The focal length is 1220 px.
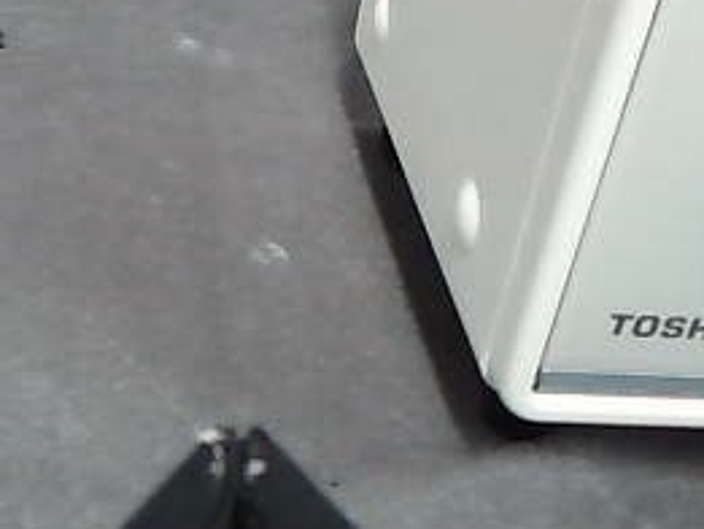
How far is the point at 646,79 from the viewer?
0.24 m

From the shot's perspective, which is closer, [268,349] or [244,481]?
[244,481]

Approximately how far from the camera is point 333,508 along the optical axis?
10.9 centimetres

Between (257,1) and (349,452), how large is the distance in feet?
0.96

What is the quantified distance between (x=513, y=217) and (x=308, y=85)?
0.22 meters

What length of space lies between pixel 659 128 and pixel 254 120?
227 mm

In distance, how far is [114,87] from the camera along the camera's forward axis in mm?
459

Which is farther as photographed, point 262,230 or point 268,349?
point 262,230

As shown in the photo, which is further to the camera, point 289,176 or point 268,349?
point 289,176

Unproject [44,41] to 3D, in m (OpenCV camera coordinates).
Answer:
(-0.123, -0.089, 0.480)

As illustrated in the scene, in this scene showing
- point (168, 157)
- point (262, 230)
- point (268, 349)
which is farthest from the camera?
point (168, 157)

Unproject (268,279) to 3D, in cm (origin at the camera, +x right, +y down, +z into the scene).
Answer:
(-2.5, 0.5, 37.1)

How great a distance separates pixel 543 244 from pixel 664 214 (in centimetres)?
2.5

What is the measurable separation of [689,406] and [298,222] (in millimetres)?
147

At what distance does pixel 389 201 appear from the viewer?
16.62 inches

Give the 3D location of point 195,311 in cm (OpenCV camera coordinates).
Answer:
(-4.5, 1.4, 35.0)

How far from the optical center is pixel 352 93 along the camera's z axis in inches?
19.19

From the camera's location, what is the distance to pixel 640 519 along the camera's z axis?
312mm

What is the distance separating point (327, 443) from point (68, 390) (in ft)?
0.22

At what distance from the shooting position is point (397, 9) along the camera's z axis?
396mm

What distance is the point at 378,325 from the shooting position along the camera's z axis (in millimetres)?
360

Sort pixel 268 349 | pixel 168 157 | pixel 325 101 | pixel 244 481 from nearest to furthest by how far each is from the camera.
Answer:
pixel 244 481 < pixel 268 349 < pixel 168 157 < pixel 325 101

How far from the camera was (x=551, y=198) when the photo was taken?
26.4 cm
